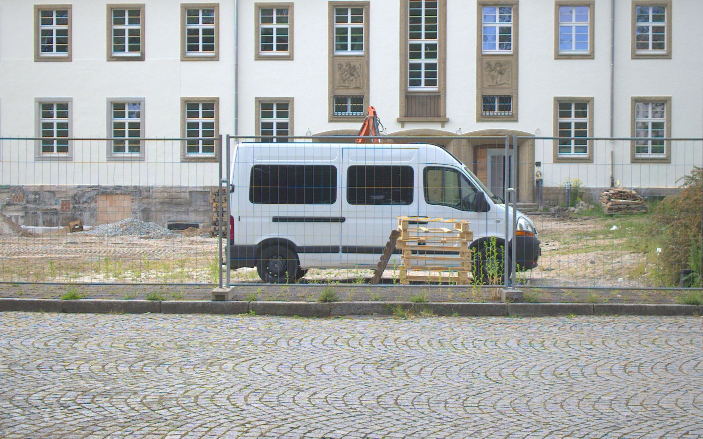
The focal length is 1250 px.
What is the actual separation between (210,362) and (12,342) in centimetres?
237

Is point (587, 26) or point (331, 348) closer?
point (331, 348)

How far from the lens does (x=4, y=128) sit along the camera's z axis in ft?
166

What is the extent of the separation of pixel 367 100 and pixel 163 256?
20.7 m

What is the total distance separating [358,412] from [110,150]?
1707 inches

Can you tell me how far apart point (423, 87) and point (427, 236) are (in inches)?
1149

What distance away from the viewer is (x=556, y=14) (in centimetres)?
4863

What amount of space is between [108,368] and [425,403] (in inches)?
111

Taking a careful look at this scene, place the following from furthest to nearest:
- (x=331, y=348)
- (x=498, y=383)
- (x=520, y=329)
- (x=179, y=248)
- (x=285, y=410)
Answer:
1. (x=179, y=248)
2. (x=520, y=329)
3. (x=331, y=348)
4. (x=498, y=383)
5. (x=285, y=410)

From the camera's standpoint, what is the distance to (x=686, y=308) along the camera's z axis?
14.8m

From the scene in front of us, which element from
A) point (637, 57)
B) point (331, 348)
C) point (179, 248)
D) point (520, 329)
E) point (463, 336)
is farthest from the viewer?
point (637, 57)

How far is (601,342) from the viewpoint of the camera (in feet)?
39.2

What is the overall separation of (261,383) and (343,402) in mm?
846

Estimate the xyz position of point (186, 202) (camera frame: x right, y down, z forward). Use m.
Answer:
(-6.50, -0.49, 49.99)

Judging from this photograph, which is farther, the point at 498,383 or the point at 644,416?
the point at 498,383

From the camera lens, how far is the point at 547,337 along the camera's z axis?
12417 mm

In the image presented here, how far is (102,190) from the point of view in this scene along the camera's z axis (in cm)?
5021

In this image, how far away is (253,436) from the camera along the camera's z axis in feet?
24.3

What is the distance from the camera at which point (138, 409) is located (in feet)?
27.1

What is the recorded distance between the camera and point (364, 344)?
37.7 feet

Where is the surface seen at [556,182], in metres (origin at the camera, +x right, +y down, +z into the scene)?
(8.06, -1.26, 48.85)

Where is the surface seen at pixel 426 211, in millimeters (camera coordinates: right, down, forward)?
(1283, -57, 20790)
